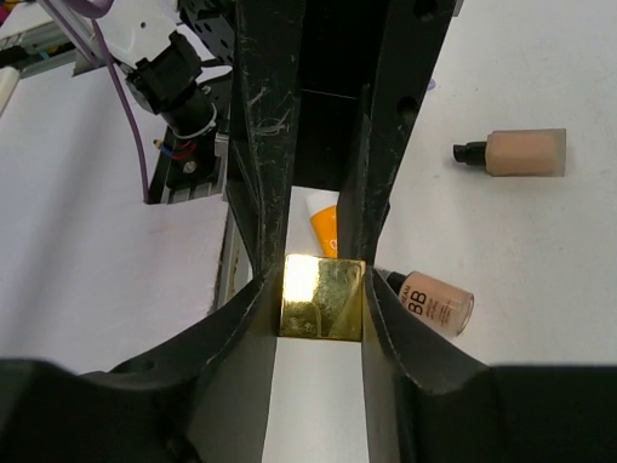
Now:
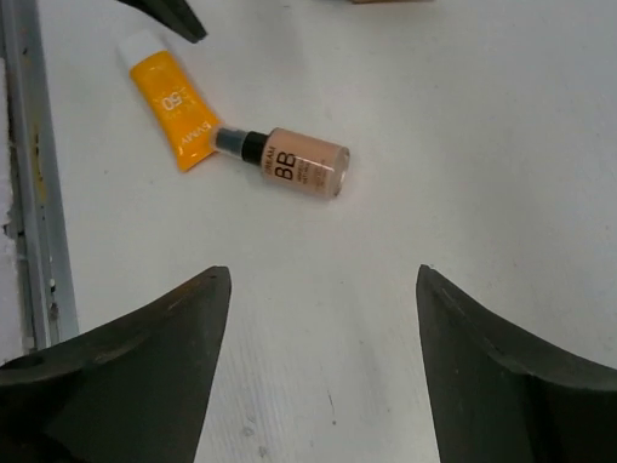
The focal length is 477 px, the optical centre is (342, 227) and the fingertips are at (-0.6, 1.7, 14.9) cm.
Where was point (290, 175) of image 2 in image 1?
[420, 311]
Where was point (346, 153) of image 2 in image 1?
[471, 298]
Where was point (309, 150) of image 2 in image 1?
[439, 292]
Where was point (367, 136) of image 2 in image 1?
[493, 285]
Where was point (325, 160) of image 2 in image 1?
[451, 301]
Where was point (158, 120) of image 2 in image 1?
[324, 256]
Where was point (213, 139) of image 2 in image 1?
[363, 275]
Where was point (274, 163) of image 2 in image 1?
[408, 299]
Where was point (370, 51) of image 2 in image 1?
[503, 215]
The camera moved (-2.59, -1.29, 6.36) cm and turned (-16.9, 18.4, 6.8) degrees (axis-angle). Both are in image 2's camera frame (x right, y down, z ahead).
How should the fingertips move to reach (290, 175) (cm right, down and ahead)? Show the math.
In image 1: (420, 311)
Lens distortion: small
Without the rotation = (420, 311) rotated by (16.9, -18.4, -6.8) degrees = (266, 168)
Parallax in x = 266 - 290 = -24 px
Pixels from centre = 266 - 342 = -76 px
Depth = (focal length × move right - pixels from centre × move ahead) / parallax = (477 × (-2.59) - (-76) × 6.36) / (-24) = (-1235.43 - (-483.36)) / (-24) = -752.07 / (-24) = 31.3 cm
Right of the camera = (x - centre x) × depth / focal length = (290 - 342) × 31.3 / 477 = -3.4 cm
Down from the camera = (y - centre y) × depth / focal length = (175 - 227) × 31.3 / 477 = -3.4 cm
From the fingertips = (right, down, depth) - fingertips = (-3.4, -3.4, 31.3) - (-0.6, 1.7, 14.9) = (-2.8, -5.1, 16.4) cm
Between the fingers? no
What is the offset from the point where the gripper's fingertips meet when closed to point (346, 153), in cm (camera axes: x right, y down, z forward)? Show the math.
In image 1: (471, 298)
Lens distortion: small
Without the rotation = (471, 298) rotated by (16.9, -18.4, -6.8) degrees = (313, 149)
Parallax in x = 313 - 346 = -33 px
Pixels from centre = 313 - 342 = -29 px
Depth = (focal length × move right - pixels from centre × move ahead) / parallax = (477 × (-2.59) - (-29) × 6.36) / (-33) = (-1235.43 - (-184.44)) / (-33) = -1050.99 / (-33) = 31.8 cm
Right of the camera = (x - centre x) × depth / focal length = (346 - 342) × 31.8 / 477 = 0.3 cm
Down from the camera = (y - centre y) × depth / focal length = (153 - 227) × 31.8 / 477 = -4.9 cm
From the fingertips = (right, down, depth) - fingertips = (0.3, -4.9, 31.8) - (-0.6, 1.7, 14.9) = (0.9, -6.6, 16.9) cm
Between the fingers? no
